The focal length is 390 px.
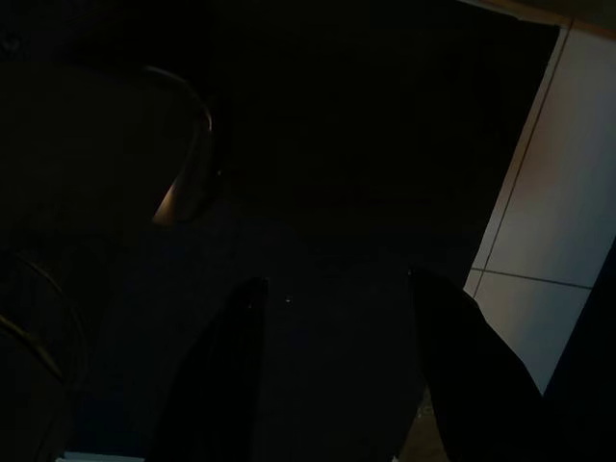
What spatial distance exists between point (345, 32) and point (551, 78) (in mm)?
361

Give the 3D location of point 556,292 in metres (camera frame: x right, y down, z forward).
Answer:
(0.497, 0.135, 0.788)

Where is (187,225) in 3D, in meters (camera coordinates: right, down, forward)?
(-0.201, 0.000, 0.635)

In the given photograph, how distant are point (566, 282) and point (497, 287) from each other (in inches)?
5.90

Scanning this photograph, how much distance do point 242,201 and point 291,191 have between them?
0.082 m

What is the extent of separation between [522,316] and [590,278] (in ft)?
0.506

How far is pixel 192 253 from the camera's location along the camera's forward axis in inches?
25.58

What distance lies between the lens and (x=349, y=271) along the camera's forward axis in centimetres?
69.7

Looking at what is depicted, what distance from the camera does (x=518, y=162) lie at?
0.687 meters

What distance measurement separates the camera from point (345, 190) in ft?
2.147

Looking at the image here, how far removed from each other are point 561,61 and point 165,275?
29.53 inches

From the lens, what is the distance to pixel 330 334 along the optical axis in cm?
72.6

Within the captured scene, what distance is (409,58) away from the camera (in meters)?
0.610

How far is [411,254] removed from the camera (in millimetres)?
707

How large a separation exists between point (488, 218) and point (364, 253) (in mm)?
238

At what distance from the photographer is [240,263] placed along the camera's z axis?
66.6cm

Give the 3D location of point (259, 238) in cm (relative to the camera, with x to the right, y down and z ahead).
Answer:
(-8.6, 2.1, 65.9)

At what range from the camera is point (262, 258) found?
0.670m
